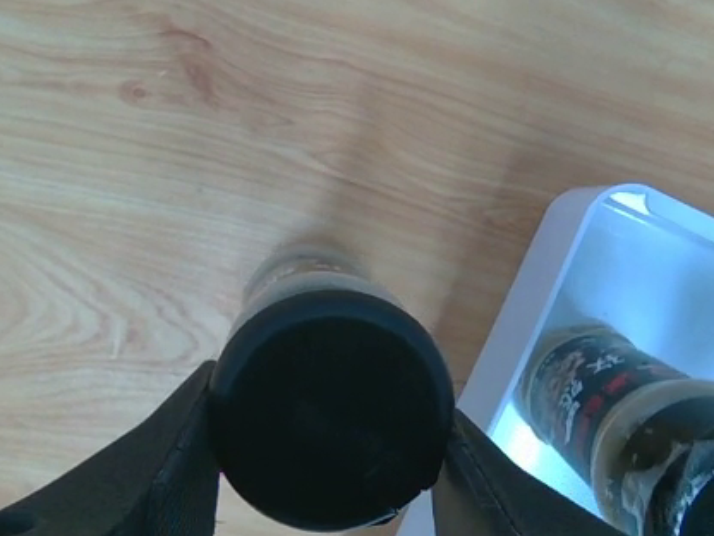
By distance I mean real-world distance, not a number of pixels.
<question>Tell me the distance between pixel (155, 42) and pixel (618, 146).</question>
<answer>0.142 metres</answer>
<question>Tell me the distance between pixel (375, 267) and pixel (637, 294).</question>
<answer>0.083 metres</answer>
<question>Tell me the distance between pixel (304, 253) and pixel (481, 189).</question>
<answer>0.057 metres</answer>
<question>How far from the camera would you say pixel (155, 42) is?</question>
<answer>0.223 metres</answer>
<question>Please report the distance between the lens and pixel (637, 294).</question>
<answer>0.232 metres</answer>
